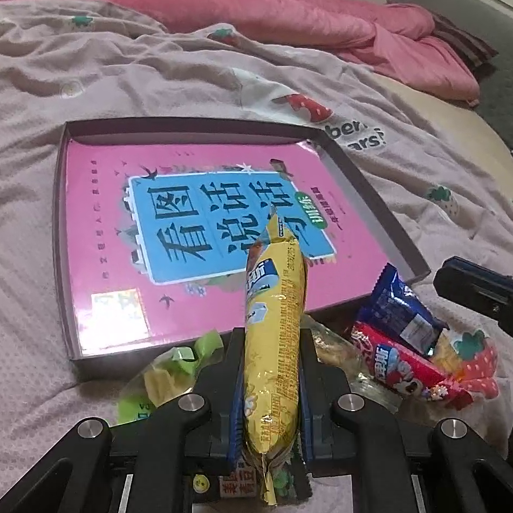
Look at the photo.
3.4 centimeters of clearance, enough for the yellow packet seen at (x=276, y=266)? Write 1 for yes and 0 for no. 1
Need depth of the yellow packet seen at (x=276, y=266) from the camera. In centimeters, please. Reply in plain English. The camera is separated from the yellow packet seen at (x=276, y=266) by 12.7 centimeters.
